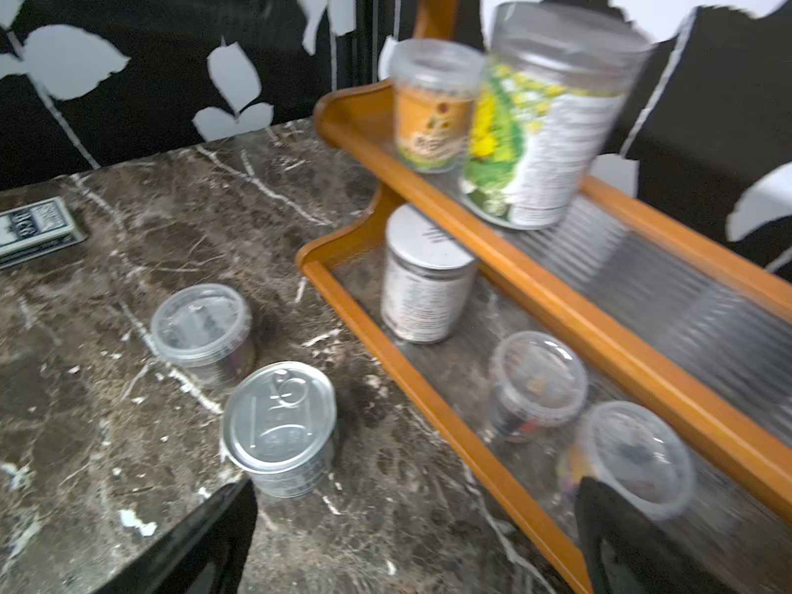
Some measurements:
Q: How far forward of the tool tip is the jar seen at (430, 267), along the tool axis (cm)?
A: approx. 17.7 centimeters
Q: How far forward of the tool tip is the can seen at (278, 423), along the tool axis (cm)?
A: approx. 10.7 centimeters
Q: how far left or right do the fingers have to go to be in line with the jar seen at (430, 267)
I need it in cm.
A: 1.3 centimeters right
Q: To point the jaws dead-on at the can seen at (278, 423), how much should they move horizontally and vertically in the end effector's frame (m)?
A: 0.092 meters left, 0.082 meters down
